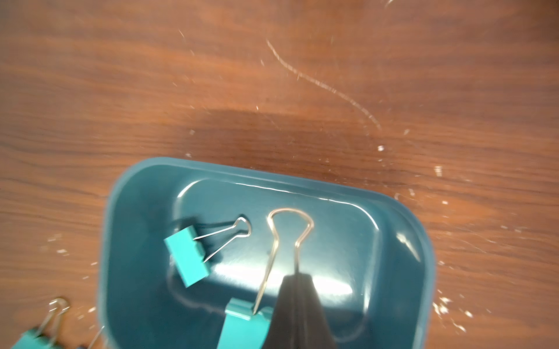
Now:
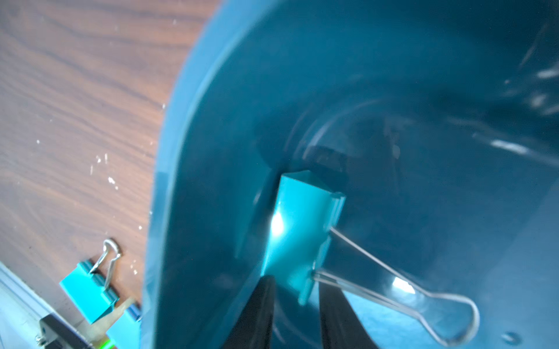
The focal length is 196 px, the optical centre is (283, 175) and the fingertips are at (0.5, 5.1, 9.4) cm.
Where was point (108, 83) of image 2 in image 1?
[62, 190]
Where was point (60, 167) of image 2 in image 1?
[11, 256]
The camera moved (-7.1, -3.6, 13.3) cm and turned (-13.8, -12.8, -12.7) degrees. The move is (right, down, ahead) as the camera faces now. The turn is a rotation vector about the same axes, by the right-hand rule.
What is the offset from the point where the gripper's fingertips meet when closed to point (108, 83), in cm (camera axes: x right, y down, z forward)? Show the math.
Same point in image 1: (62, 190)
Lens distortion: small
Without the rotation = (62, 190) rotated by (13.8, 12.8, 12.7) degrees = (143, 107)
Shift in x = 143 - 108 = 35 px
Pixels from centre = 143 - 283 = -140 px
Depth = (focal length × move right - pixels from centre × move ahead) / shift = (196 × (-7.1) - (-140) × 13.3) / 35 = (-1391.6 - (-1862)) / 35 = 470.4 / 35 = 13.4 cm
Right of the camera ≈ -12.1 cm
Down from the camera ≈ -5.9 cm
Offset = (right, down, depth) - fingertips = (-12.1, -5.9, 13.4) - (0.5, 5.1, 9.4) = (-12.6, -11.0, 4.0) cm
Between the fingers? no
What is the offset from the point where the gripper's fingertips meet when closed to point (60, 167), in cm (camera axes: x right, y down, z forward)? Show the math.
Same point in image 1: (11, 256)
Lens distortion: small
Without the rotation = (11, 256) rotated by (13.8, 12.8, 12.7) degrees = (112, 152)
Shift in x = 112 - 60 = 52 px
Pixels from centre = 112 - 283 = -171 px
Depth = (focal length × move right - pixels from centre × move ahead) / shift = (196 × (-7.1) - (-171) × 13.3) / 52 = (-1391.6 - (-2274.3)) / 52 = 882.7 / 52 = 17.0 cm
Right of the camera ≈ -19.5 cm
Down from the camera ≈ -0.6 cm
Offset = (right, down, depth) - fingertips = (-19.5, -0.6, 17.0) - (0.5, 5.1, 9.4) = (-20.0, -5.7, 7.6) cm
Between the fingers? no
